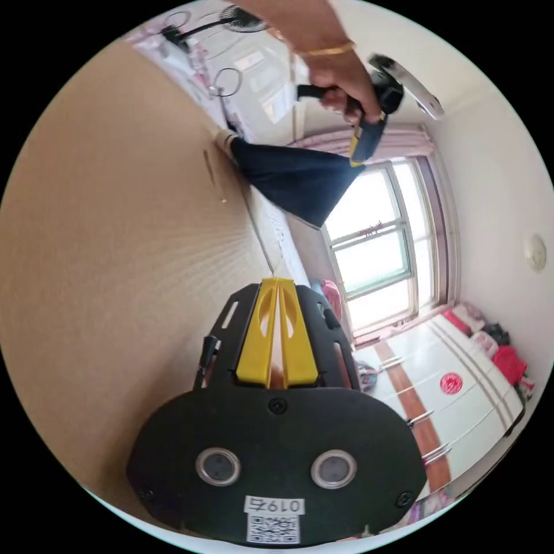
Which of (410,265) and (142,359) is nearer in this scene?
(142,359)

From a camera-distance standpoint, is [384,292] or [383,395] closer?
[383,395]

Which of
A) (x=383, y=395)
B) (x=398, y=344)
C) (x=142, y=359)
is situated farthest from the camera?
(x=398, y=344)

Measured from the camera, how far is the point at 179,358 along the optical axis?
153 millimetres

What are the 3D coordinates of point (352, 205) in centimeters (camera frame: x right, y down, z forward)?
(141.5, -146.7, 273.4)

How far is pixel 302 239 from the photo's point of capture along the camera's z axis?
2.733 m

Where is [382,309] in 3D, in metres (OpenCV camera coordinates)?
(2.408, 0.610, 3.276)

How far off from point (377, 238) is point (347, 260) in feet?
2.563

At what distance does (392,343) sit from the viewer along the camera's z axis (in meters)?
2.678

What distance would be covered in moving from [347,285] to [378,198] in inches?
74.70

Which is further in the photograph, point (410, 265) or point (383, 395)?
point (410, 265)

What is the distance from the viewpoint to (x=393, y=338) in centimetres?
278.3

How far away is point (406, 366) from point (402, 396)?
0.591m

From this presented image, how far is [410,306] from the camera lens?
3139 millimetres

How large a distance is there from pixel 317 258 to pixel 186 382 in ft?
9.535

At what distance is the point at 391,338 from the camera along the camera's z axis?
2813mm

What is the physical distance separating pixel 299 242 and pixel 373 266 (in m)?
1.680

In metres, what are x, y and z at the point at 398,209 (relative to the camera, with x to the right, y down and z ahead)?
(2.358, -1.424, 2.496)

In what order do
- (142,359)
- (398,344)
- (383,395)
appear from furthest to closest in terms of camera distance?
(398,344)
(383,395)
(142,359)

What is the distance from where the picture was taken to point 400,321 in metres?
3.117

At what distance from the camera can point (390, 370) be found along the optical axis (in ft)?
7.114

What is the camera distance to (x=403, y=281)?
9.836ft

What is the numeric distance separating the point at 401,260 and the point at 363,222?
1207 millimetres
